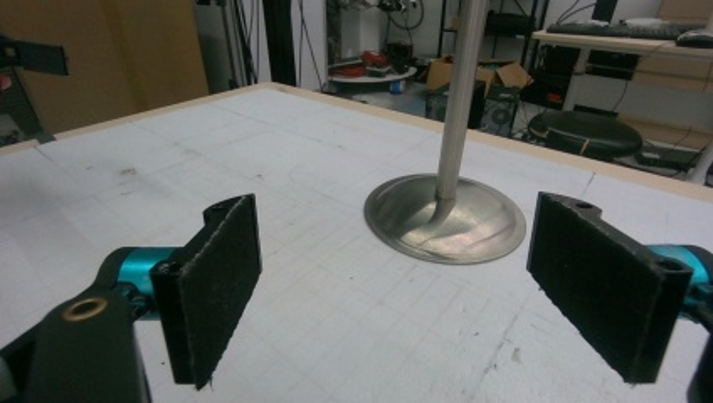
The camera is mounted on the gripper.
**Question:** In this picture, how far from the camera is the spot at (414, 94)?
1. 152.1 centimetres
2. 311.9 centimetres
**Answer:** 2

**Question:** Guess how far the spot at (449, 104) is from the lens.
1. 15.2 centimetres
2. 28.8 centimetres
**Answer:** 2

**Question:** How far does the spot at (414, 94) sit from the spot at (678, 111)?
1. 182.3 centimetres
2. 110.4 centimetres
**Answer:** 1

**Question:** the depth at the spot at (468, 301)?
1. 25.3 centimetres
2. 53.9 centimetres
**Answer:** 1

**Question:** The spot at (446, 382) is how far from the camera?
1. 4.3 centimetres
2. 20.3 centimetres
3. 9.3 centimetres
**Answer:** 2

